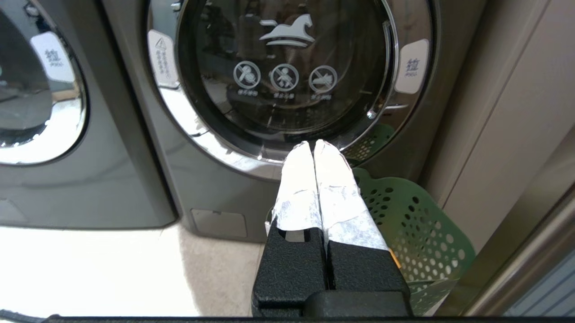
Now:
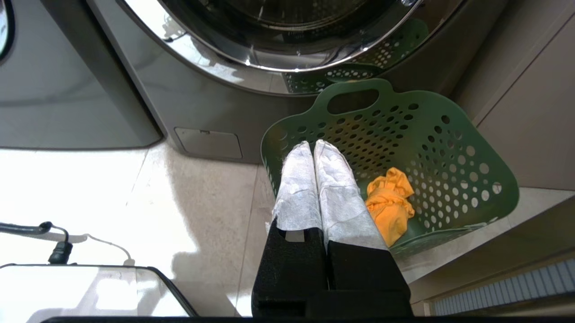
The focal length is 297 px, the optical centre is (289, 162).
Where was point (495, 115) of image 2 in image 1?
[455, 196]
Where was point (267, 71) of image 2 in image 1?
[272, 163]
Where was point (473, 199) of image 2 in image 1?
[447, 267]
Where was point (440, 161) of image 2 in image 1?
[417, 235]
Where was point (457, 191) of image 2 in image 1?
[434, 261]
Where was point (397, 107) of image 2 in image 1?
[376, 190]
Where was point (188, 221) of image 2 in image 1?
[194, 295]
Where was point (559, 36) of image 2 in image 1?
[482, 137]
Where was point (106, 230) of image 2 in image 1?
[117, 304]
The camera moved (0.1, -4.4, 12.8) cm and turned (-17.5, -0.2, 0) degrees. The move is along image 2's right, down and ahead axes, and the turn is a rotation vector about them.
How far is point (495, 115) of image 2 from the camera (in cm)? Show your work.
Match in image 1: (455, 196)
Lens distortion: small
Corrected for the turn = (455, 196) rotated by (17.5, 0.2, 0) degrees = (458, 104)
Parallax in x = 458 − 495 = -37 px
Pixels from centre = 458 − 289 = 169 px
Depth = (focal length × move right − pixels from centre × move ahead) ÷ parallax = (297 × 0.1 − 169 × 12.8) ÷ (-37) = (29.7 − 2163.2) ÷ (-37) = -2133.5 ÷ (-37) = 57.7 cm
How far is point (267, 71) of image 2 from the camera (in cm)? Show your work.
Match in image 1: (272, 163)
Lens distortion: small
Corrected for the turn = (272, 163) rotated by (17.5, 0.2, 0) degrees = (272, 69)
Parallax in x = 272 − 267 = 5 px, too small to triangulate
Depth by eye ≈ 52.3 cm
